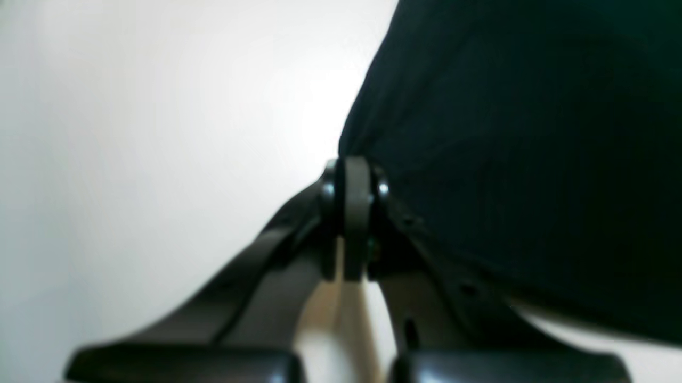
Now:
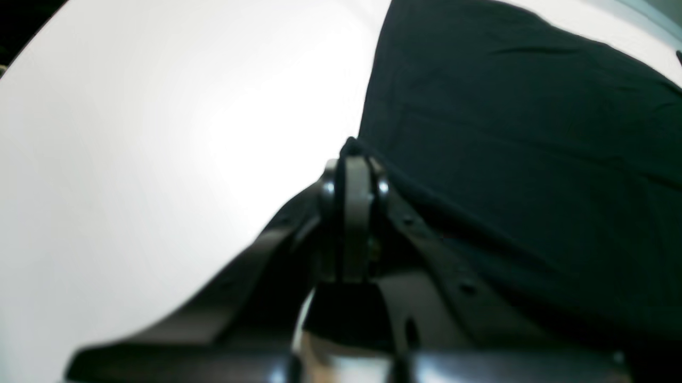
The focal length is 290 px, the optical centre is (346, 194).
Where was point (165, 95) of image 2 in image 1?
out of view
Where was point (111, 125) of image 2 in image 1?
out of view
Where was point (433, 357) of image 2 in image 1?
on the gripper
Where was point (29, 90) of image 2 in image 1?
out of view
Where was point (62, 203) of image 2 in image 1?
out of view
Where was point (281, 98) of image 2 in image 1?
out of view
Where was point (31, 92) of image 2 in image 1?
out of view
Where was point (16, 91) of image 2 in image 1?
out of view
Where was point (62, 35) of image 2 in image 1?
out of view
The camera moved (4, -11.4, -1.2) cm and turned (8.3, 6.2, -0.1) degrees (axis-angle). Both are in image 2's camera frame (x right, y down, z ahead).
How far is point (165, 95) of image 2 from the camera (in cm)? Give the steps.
Match in image 1: out of view, so can't triangulate
Depth by eye ≈ 23.3 cm
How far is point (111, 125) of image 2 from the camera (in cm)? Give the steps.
Match in image 1: out of view, so can't triangulate
Depth by eye ≈ 21.5 cm
